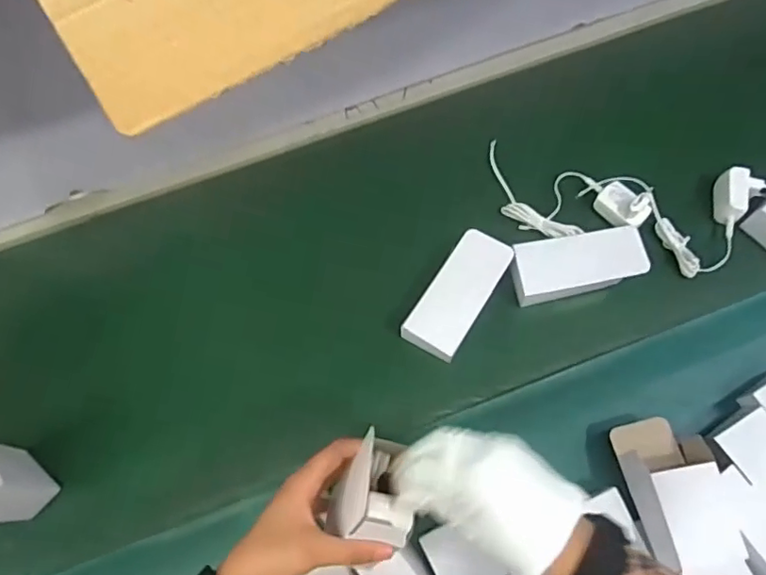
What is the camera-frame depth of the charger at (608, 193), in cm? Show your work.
Edge pixels: (488, 163), (655, 209)
Actual span across the view ≈ 21.0 cm
Apparent span = √((655 - 488)² + (209 - 163)²) = 173 px
Focal length ≈ 570 px
Depth = focal length · actual span / apparent span = 570 · 21.0 / 173 = 69.2 cm
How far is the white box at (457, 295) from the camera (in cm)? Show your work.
Edge pixels: (492, 237), (420, 349)
Actual span across the view ≈ 14.8 cm
Apparent span = √((492 - 420)² + (349 - 237)²) = 133 px
Depth = focal length · actual span / apparent span = 570 · 14.8 / 133 = 63.4 cm
